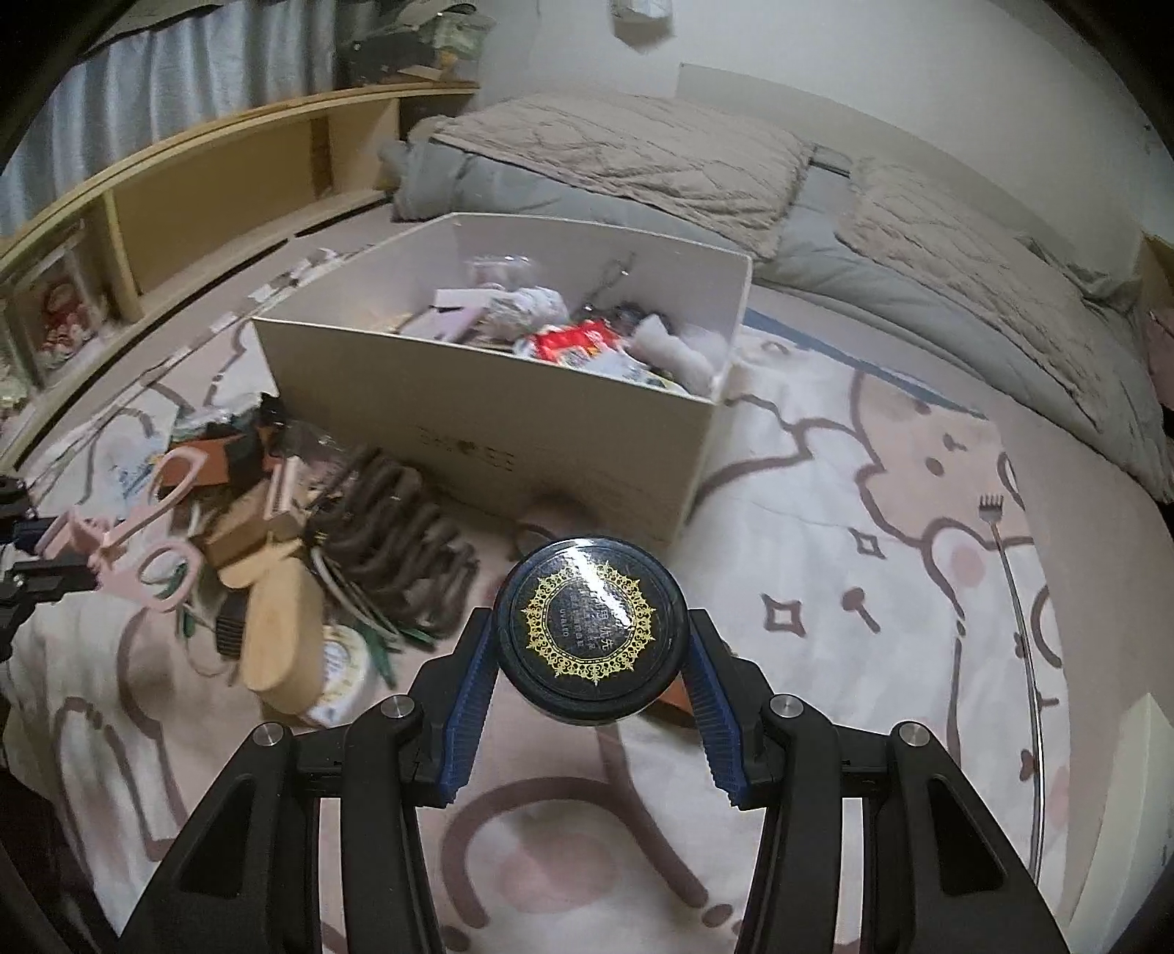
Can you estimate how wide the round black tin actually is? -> Approximately 0.046 meters
